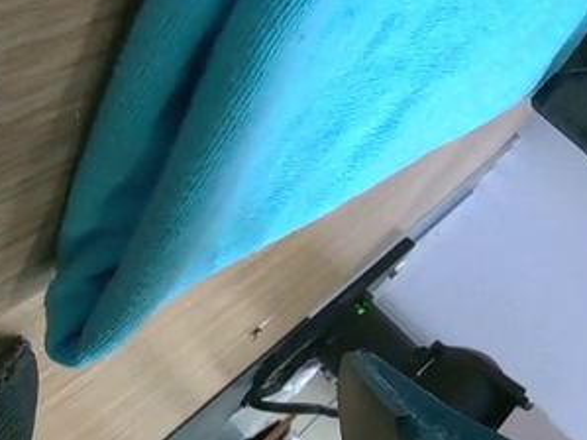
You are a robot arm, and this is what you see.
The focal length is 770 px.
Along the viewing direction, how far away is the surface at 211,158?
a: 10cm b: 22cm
a
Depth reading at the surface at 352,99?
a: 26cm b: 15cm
b
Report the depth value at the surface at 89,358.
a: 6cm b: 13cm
b
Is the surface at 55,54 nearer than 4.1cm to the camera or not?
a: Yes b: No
b
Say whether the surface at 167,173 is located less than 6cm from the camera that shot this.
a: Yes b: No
b
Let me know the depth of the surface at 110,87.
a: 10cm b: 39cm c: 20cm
a
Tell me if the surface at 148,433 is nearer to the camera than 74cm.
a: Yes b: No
a
